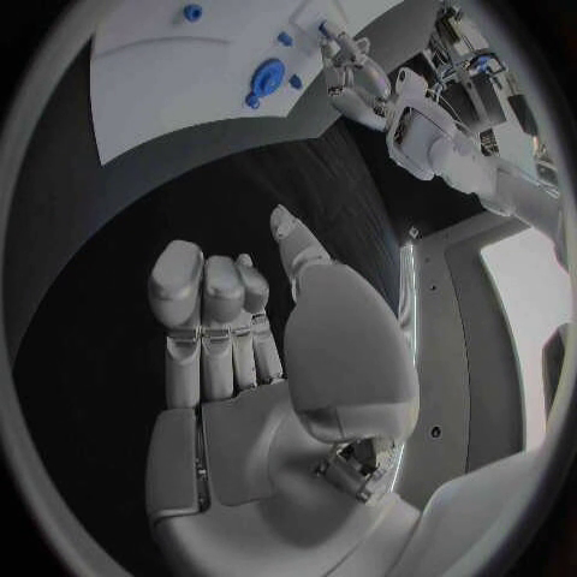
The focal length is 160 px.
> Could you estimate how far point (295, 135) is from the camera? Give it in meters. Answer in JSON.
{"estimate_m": 0.48}
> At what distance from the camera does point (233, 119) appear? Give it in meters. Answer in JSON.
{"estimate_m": 0.23}
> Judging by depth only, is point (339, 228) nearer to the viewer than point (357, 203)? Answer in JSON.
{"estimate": true}
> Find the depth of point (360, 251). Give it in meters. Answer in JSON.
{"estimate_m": 1.46}
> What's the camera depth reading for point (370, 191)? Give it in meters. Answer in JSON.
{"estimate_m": 1.98}
